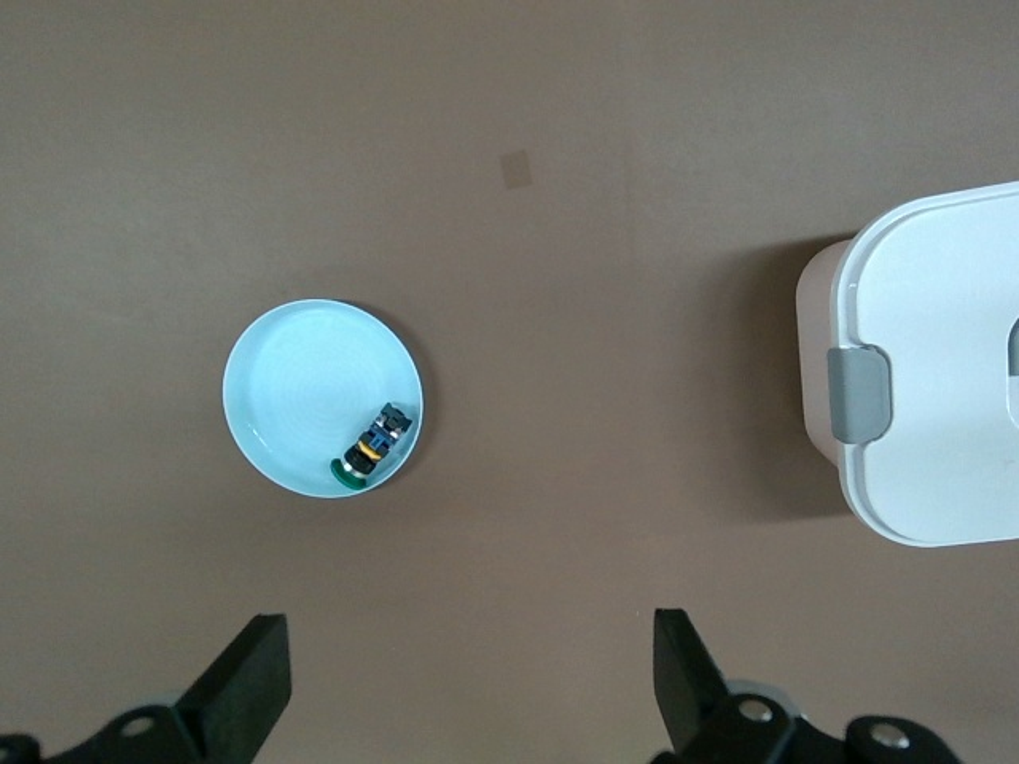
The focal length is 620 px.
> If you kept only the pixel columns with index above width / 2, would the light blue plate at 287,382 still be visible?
No
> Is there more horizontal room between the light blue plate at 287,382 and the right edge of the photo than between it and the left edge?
Yes
